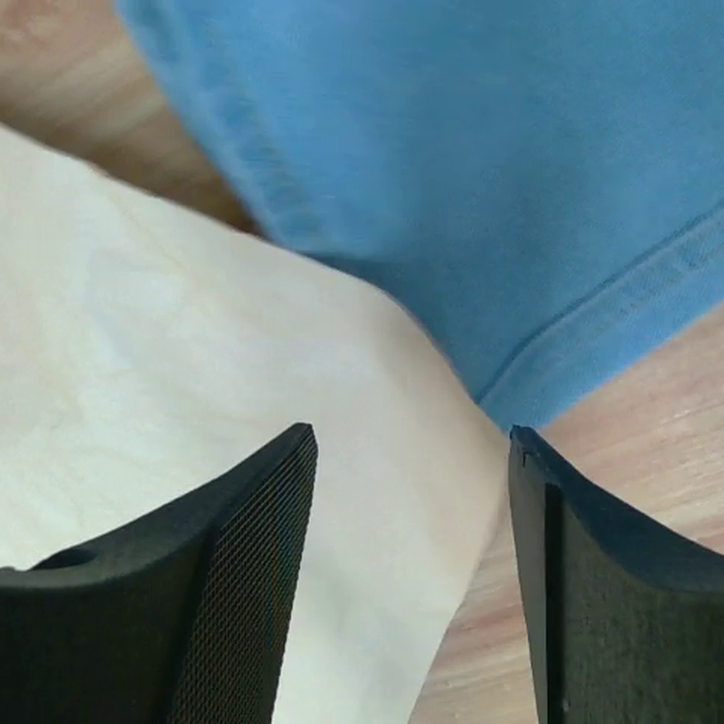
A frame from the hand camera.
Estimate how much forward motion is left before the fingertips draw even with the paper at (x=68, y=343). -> about 7.1 centimetres
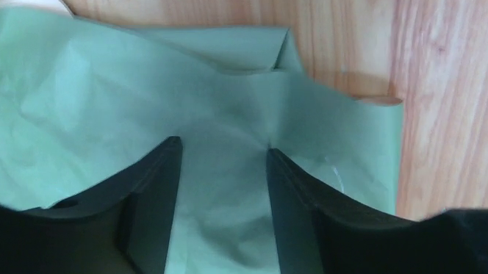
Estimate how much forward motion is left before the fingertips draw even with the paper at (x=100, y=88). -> about 2.6 centimetres
